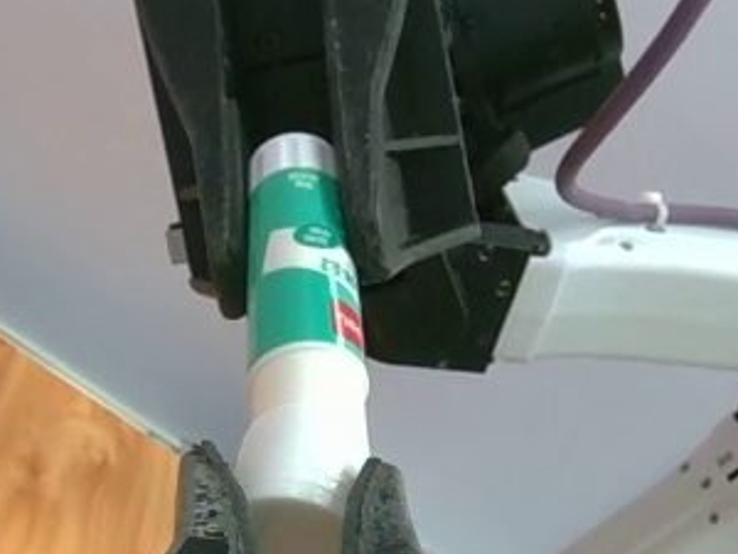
what is distance of the spot at pixel (x=532, y=407) to the camera
I need it in cm.
About 87.3 centimetres.
The spot at pixel (x=384, y=331) is how far from the camera (cm)?
About 37.4 centimetres.
Estimate how far from the lens the spot at pixel (x=456, y=183) is. I need it in cm.
About 25.7 centimetres.
Give the depth of the spot at pixel (x=146, y=102) relative to the camera. I need it in cm.
About 73.7 centimetres.
